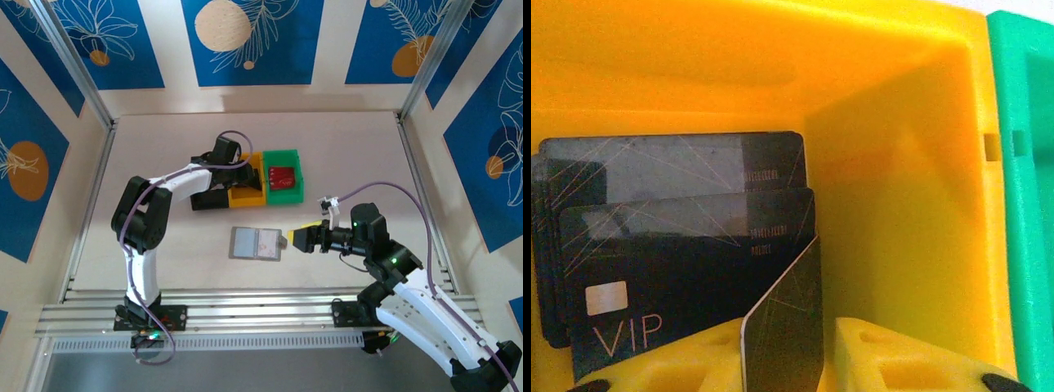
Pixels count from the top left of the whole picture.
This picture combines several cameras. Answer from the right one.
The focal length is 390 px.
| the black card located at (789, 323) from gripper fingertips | 5 mm |
